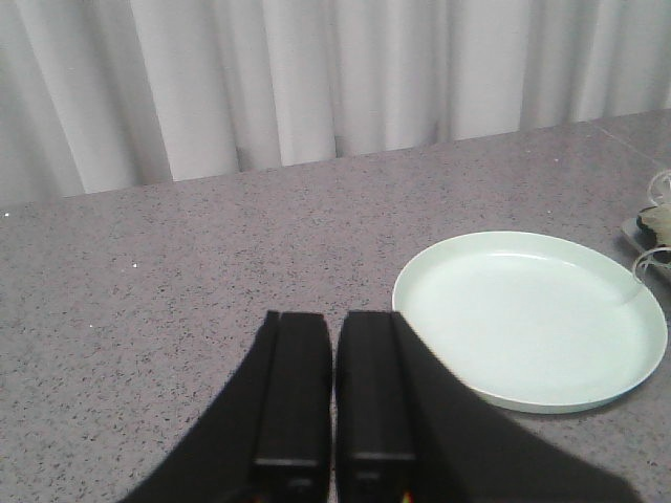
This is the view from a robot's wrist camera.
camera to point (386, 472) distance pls 7.6 cm
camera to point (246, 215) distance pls 55.7 cm
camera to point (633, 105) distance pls 72.5 cm
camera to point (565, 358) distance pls 34.6 cm
